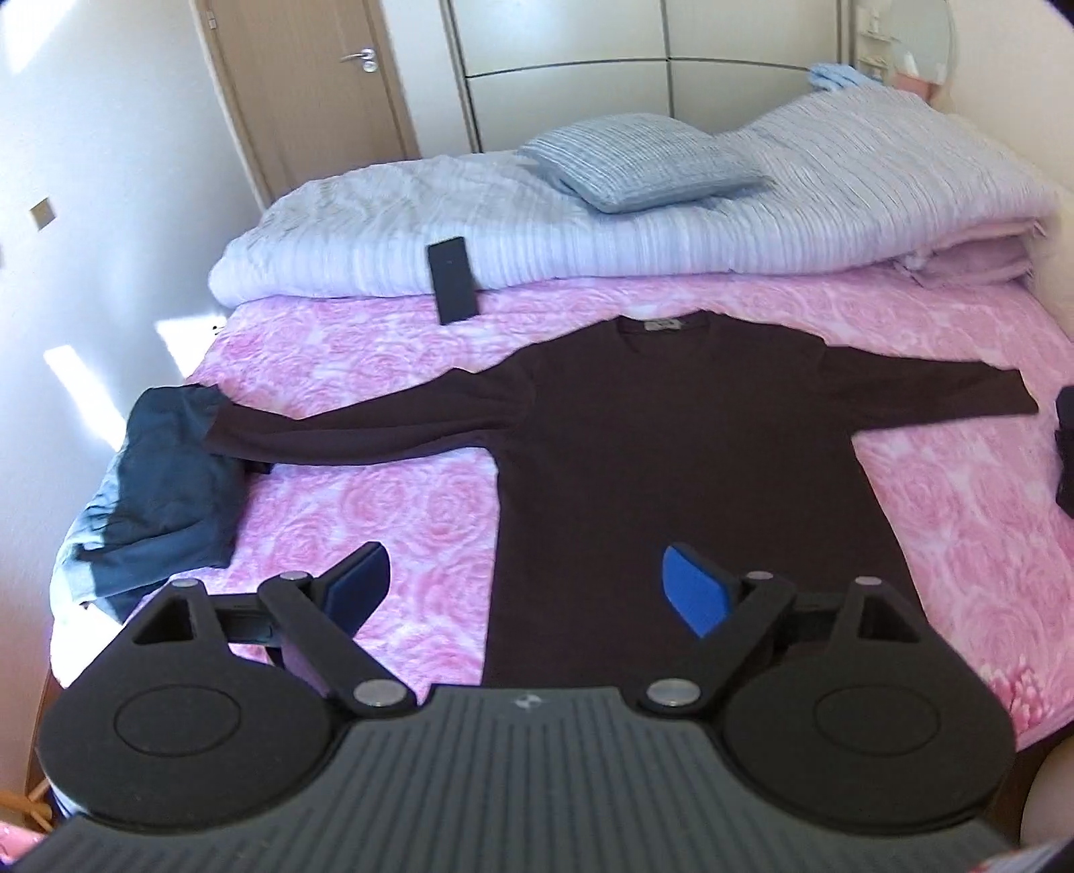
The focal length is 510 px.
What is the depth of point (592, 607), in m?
0.504
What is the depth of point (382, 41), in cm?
160.7
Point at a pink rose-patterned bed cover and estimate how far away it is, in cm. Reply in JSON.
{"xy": [376, 512], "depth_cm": 62.9}
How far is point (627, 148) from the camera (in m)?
0.874
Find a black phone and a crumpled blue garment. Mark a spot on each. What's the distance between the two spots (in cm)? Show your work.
Black phone: at (456, 277), depth ≈ 88.2 cm
Crumpled blue garment: at (161, 489), depth ≈ 64.6 cm
Offset in the image plane ≈ 58.8 cm
Depth offset = 88.2 - 64.6 = 23.6 cm
Straight-line distance = √(offset in the image plane² + depth offset²) = √(58.8² + 23.6²) = 63.4 cm
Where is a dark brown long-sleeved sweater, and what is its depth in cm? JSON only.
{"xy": [670, 458], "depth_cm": 62.0}
